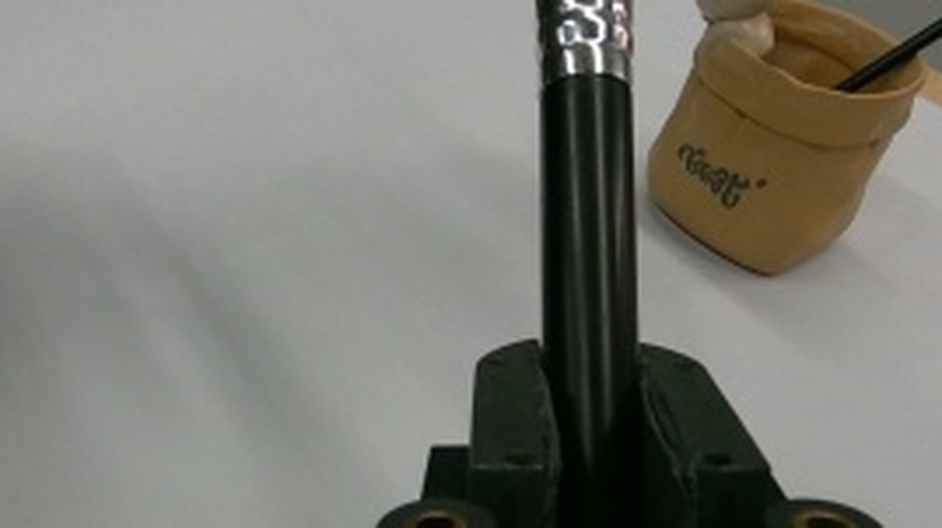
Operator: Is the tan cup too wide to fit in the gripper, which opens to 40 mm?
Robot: Yes.
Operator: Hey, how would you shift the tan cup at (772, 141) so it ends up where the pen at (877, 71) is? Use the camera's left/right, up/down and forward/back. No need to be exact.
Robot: Right by 41 mm, up by 28 mm, forward by 10 mm.
